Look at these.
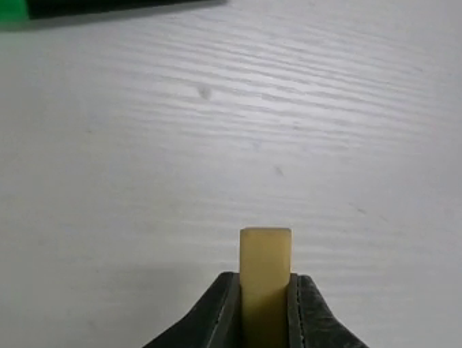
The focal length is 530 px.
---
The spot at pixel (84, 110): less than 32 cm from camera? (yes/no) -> yes
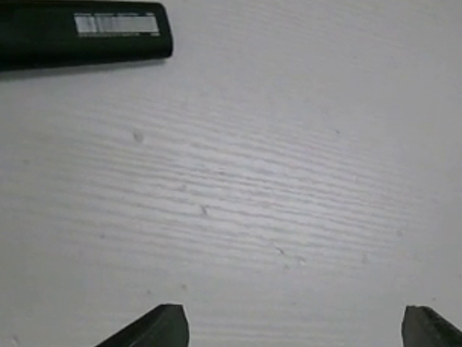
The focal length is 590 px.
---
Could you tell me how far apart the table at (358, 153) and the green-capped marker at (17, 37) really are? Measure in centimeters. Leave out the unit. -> 15.6
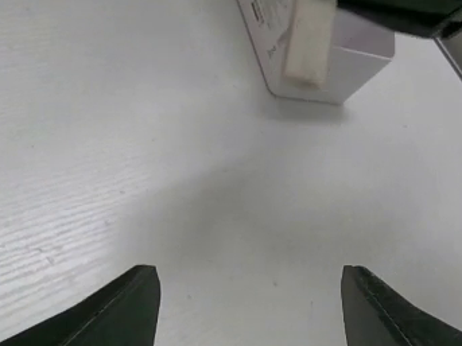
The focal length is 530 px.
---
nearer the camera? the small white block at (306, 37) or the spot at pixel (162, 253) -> small white block at (306, 37)
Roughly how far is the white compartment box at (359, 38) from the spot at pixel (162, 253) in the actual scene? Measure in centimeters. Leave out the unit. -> 28.7
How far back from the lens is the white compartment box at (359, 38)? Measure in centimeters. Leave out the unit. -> 49.3
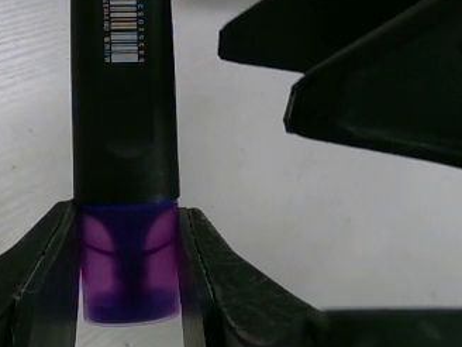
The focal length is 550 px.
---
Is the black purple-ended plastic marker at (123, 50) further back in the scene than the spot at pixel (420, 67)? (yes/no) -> yes
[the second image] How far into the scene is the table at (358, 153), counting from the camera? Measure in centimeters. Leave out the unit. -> 29.3
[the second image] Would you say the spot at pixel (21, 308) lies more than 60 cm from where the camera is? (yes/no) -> no
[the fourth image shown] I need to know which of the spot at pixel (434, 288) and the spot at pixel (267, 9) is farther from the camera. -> spot at pixel (434, 288)
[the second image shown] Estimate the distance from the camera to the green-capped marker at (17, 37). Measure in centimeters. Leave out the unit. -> 24.0
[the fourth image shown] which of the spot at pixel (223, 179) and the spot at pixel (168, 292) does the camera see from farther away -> spot at pixel (223, 179)
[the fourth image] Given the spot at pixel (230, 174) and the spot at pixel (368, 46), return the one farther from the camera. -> spot at pixel (230, 174)
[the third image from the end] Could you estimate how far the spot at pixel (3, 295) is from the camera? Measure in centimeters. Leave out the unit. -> 22.9
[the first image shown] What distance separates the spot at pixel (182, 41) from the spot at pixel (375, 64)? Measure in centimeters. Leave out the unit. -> 8.1
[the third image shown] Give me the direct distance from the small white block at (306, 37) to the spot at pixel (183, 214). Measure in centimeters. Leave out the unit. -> 15.0
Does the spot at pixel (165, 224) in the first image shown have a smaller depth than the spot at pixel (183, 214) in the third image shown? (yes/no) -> yes
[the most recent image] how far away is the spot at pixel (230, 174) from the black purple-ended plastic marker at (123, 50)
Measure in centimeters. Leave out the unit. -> 21.9
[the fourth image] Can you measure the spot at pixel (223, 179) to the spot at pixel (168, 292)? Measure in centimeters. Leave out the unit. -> 25.7
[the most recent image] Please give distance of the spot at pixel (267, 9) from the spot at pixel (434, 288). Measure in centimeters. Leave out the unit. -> 33.9
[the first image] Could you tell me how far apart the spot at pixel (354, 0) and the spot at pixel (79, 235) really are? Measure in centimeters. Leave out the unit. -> 14.4
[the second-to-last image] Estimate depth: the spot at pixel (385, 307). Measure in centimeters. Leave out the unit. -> 10.2
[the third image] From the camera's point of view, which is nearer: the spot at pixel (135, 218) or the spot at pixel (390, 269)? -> spot at pixel (135, 218)
